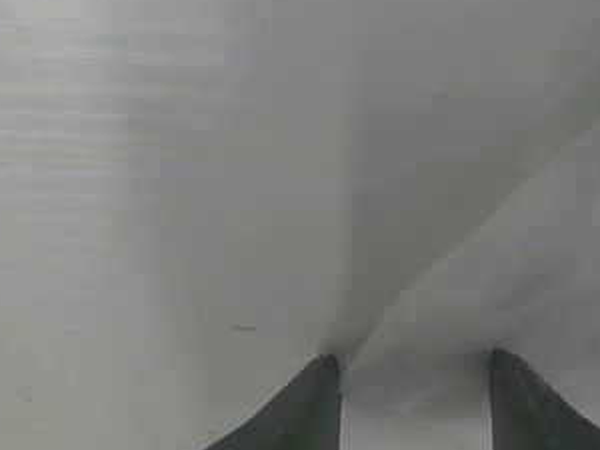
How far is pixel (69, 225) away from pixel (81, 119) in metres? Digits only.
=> 0.019
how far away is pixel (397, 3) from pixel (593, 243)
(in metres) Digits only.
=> 0.051
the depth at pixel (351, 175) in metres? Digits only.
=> 0.126
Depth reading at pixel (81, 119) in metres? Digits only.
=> 0.127
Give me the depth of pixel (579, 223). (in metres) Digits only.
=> 0.126
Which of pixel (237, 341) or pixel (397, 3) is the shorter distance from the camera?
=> pixel (397, 3)
